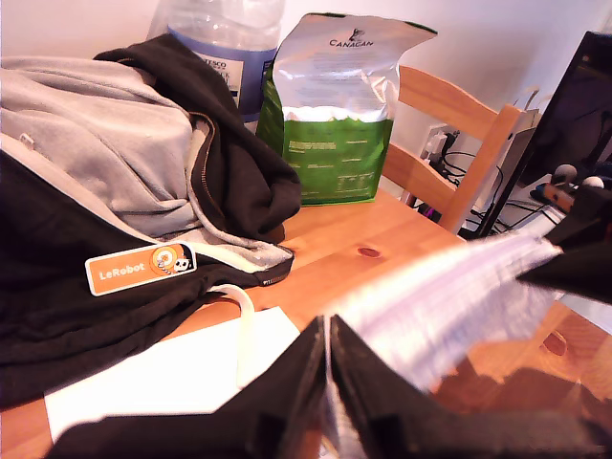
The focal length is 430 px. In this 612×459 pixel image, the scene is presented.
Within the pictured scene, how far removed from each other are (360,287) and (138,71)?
1.195 ft

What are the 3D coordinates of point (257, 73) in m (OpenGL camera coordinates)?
(-0.076, 0.222, -0.597)

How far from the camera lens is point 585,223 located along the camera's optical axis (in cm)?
29.3

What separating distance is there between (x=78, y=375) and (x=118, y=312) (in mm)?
64

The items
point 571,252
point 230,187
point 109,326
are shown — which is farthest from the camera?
point 230,187

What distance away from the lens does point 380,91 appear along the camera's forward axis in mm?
588

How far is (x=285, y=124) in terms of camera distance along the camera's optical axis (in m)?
0.533

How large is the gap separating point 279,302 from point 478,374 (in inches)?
8.28

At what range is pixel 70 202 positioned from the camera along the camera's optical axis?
1.256 feet

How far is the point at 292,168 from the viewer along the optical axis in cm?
53.3

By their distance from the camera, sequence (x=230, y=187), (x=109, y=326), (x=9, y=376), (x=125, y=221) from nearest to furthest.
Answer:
(x=9, y=376)
(x=109, y=326)
(x=125, y=221)
(x=230, y=187)

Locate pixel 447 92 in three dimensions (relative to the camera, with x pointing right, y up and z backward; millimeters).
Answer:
(228, 241, -735)

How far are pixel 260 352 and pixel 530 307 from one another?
0.228 m

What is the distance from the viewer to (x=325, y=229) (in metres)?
0.587

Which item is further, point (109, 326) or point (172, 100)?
point (172, 100)

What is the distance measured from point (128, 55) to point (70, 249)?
258mm

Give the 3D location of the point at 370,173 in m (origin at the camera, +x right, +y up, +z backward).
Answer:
(0.086, 0.090, -0.640)

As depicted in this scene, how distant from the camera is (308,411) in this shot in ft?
0.313

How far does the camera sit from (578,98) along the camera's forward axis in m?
1.021

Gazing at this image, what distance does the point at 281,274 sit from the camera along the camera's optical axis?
479 millimetres

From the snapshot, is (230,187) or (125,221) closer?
(125,221)

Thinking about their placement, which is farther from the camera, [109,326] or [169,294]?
[169,294]

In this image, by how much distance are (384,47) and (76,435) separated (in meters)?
0.575
